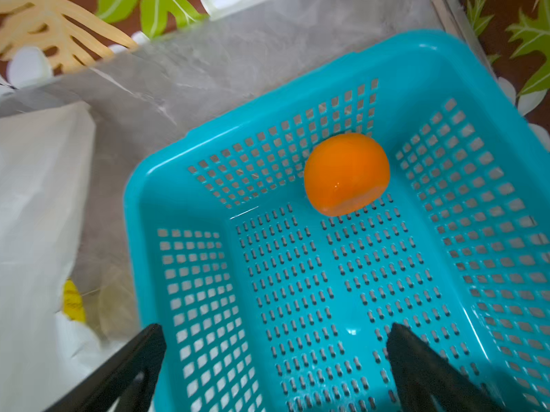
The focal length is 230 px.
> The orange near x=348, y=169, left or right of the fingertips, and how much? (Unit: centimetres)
5.8 cm to the right.
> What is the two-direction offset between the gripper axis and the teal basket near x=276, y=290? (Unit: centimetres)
0.1 cm to the right and 9.1 cm down.
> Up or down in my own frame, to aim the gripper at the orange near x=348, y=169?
Up.
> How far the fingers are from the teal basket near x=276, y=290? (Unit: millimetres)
145 mm.
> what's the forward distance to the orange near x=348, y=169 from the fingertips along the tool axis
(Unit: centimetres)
11.8 cm.
